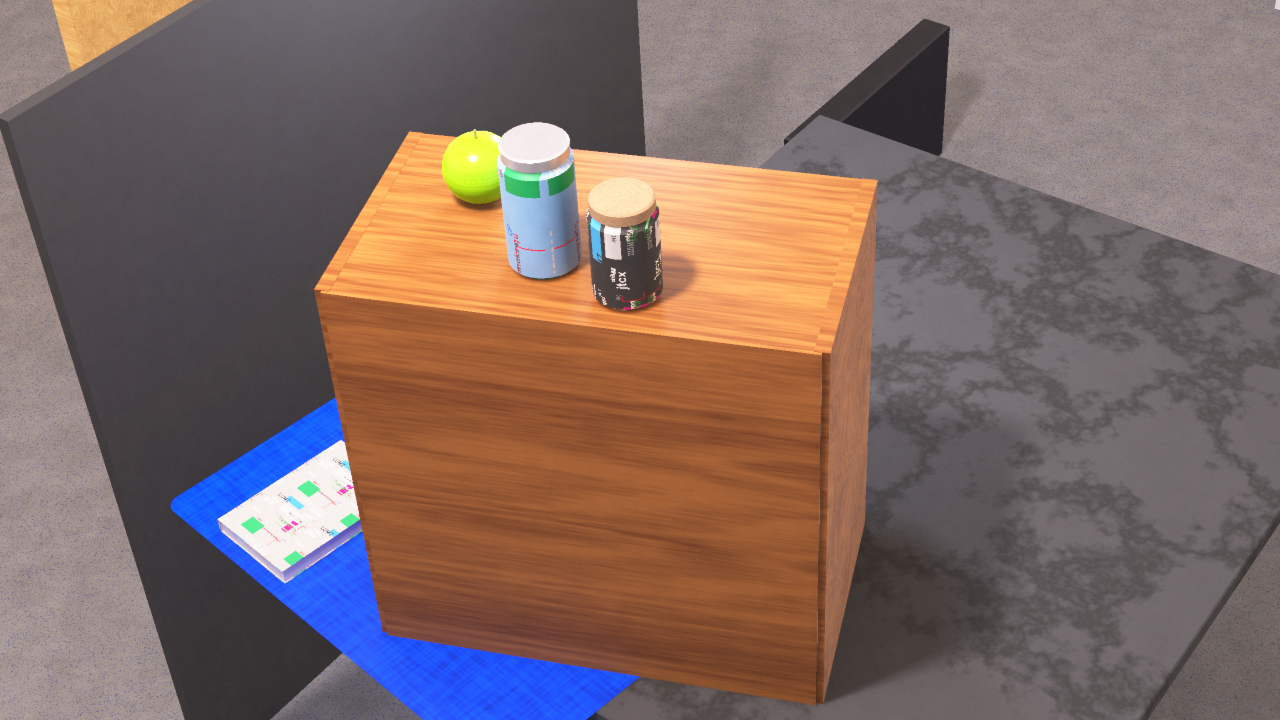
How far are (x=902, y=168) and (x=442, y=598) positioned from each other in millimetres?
1090

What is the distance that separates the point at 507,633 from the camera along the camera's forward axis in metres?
2.152

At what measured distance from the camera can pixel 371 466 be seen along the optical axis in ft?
6.657

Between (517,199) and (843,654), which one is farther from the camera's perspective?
(843,654)

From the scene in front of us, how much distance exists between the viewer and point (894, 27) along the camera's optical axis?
446.7 cm

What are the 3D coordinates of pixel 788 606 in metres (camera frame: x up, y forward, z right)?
(-0.256, 2.009, 0.154)

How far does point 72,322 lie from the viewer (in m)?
2.349

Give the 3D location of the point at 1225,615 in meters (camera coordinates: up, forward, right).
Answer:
(-0.404, 3.061, 0.927)

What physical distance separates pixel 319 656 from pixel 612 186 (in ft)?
4.822

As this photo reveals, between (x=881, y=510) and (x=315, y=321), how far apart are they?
88.4cm

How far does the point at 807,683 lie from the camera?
2.080 m

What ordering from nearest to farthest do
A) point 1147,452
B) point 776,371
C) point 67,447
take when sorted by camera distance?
point 776,371, point 1147,452, point 67,447

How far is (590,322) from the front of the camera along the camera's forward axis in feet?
6.004

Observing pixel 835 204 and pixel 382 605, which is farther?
pixel 382 605

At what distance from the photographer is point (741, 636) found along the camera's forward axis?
2057mm

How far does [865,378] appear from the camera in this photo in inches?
83.00

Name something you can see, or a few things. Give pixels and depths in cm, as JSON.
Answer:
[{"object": "book", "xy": [298, 516], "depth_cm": 233.2}]

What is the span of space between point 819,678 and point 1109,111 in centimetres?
240.5
